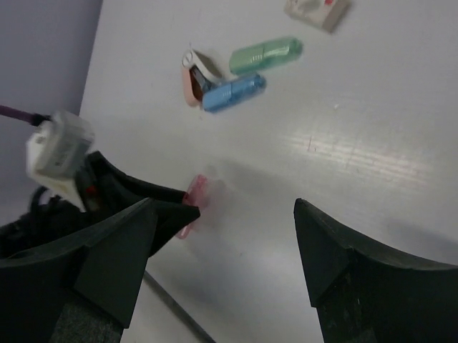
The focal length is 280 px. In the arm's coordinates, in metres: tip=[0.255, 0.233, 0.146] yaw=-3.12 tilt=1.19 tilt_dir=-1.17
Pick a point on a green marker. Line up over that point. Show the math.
Green marker: pixel (269, 53)
Going straight down, the gripper lands at: (329, 210)
Error right in the image ~ -0.048 m
Error up in the image ~ 0.159 m
Image right, in the arm's axes = (cos(yaw), sin(yaw)) = (cos(-3.12), sin(-3.12)) = (-1.000, -0.022)
Image up, in the arm's axes = (-sin(yaw), cos(yaw)) = (0.022, -1.000)
Move = error right * image right + error up * image up = -0.048 * (-1.000, -0.022) + 0.159 * (0.022, -1.000) = (0.051, -0.158) m
New position = tip + move = (0.255, 0.233) + (0.051, -0.158) = (0.306, 0.075) m
Length of the move = sqrt(0.051**2 + (-0.158)**2) = 0.166 m
Lined up to begin with (within 0.02 m)? 0.166 >= 0.02, so no
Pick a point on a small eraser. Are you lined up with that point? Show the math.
Small eraser: pixel (320, 13)
Going straight down, the gripper lands at: (329, 210)
Error right in the image ~ 0.012 m (as if seen from straight overhead; perspective puts the point's pixel left of the landing spot)
Error up in the image ~ 0.172 m
Image right, in the arm's axes = (cos(yaw), sin(yaw)) = (cos(-3.12), sin(-3.12)) = (-1.000, -0.022)
Image up, in the arm's axes = (-sin(yaw), cos(yaw)) = (0.022, -1.000)
Move = error right * image right + error up * image up = 0.012 * (-1.000, -0.022) + 0.172 * (0.022, -1.000) = (-0.008, -0.172) m
New position = tip + move = (0.255, 0.233) + (-0.008, -0.172) = (0.247, 0.061) m
Length of the move = sqrt((-0.008)**2 + (-0.172)**2) = 0.172 m
Lined up (within 0.02 m)? 0.172 >= 0.02, so no
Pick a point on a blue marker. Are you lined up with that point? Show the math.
Blue marker: pixel (231, 93)
Going straight down, the gripper lands at: (329, 210)
Error right in the image ~ -0.098 m
Error up in the image ~ 0.131 m
Image right, in the arm's axes = (cos(yaw), sin(yaw)) = (cos(-3.12), sin(-3.12)) = (-1.000, -0.022)
Image up, in the arm's axes = (-sin(yaw), cos(yaw)) = (0.022, -1.000)
Move = error right * image right + error up * image up = -0.098 * (-1.000, -0.022) + 0.131 * (0.022, -1.000) = (0.101, -0.129) m
New position = tip + move = (0.255, 0.233) + (0.101, -0.129) = (0.356, 0.104) m
Length of the move = sqrt(0.101**2 + (-0.129)**2) = 0.164 m
Lined up (within 0.02 m)? 0.164 >= 0.02, so no
